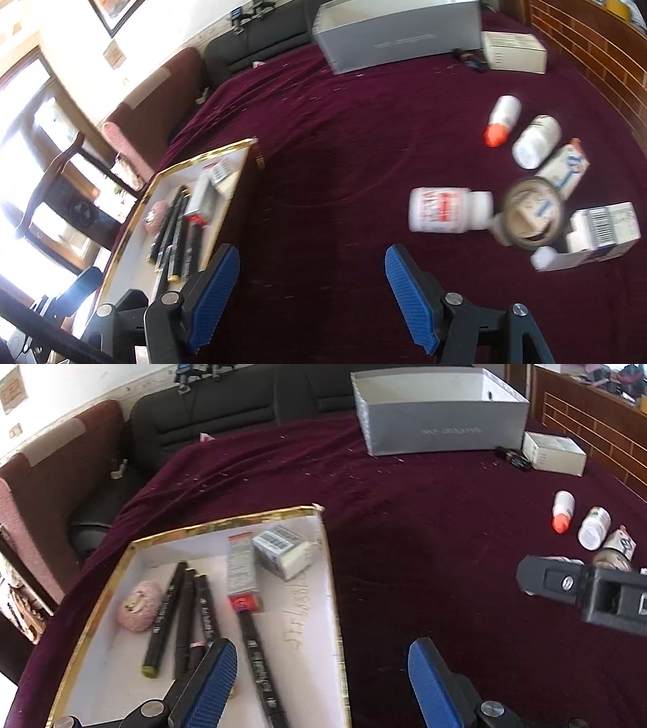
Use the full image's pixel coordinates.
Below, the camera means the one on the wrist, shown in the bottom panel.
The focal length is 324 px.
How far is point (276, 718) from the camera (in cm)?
19.5
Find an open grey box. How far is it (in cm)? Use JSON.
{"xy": [440, 427], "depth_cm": 45.7}
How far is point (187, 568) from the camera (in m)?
0.35
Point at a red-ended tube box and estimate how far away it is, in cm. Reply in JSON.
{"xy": [242, 575], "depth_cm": 28.5}
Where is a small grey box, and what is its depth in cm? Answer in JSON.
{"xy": [278, 551], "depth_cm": 29.4}
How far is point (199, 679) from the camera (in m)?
0.09
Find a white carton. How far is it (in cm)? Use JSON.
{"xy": [556, 453], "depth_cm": 39.6}
